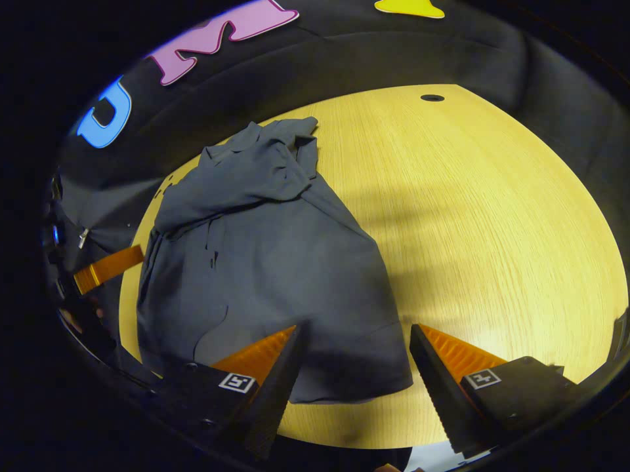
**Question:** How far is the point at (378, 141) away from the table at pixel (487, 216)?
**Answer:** Around 21.3 centimetres

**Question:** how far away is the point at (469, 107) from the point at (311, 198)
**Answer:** Around 40.7 centimetres

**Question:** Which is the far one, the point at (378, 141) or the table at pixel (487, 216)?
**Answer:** The point at (378, 141)

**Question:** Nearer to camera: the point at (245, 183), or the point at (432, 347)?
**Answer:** The point at (432, 347)

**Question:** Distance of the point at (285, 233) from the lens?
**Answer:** Around 25.2 centimetres

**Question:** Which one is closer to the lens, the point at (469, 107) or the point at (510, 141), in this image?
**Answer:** The point at (510, 141)

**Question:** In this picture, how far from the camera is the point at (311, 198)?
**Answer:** Around 26.2 centimetres

